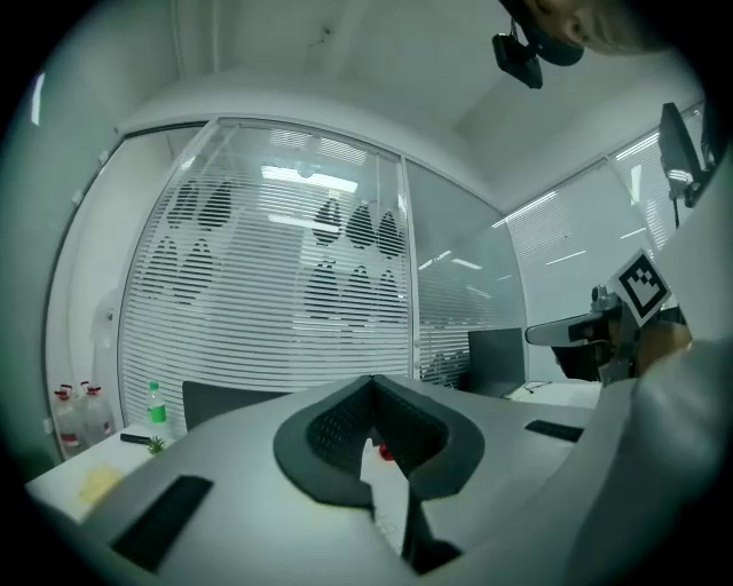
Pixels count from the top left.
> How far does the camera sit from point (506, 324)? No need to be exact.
1.06 m
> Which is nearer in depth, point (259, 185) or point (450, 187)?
point (259, 185)
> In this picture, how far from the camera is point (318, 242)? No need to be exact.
0.71 m
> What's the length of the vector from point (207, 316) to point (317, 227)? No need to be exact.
0.56 m
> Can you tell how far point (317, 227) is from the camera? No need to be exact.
0.71 m
